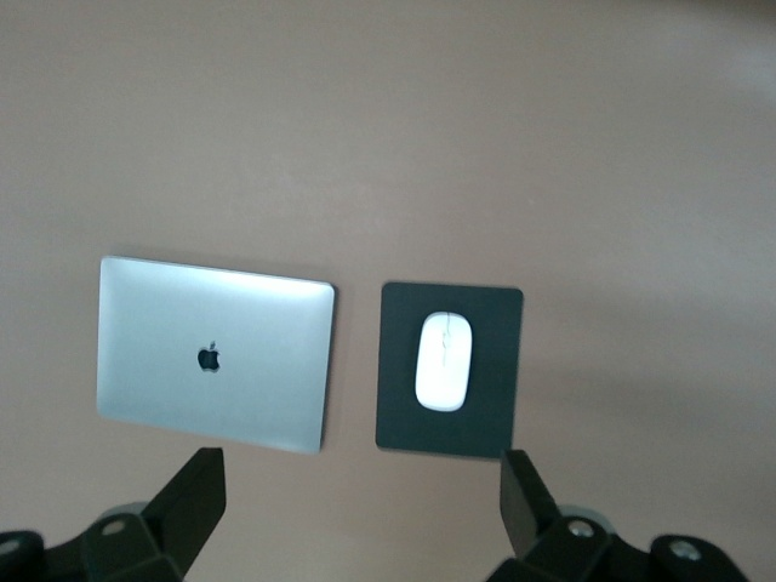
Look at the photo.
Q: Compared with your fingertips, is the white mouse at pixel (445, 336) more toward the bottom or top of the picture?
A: Top
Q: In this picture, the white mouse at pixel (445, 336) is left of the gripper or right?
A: Right
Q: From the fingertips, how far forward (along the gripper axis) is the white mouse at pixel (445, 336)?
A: Approx. 14.5 inches
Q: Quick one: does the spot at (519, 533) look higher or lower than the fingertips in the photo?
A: Lower
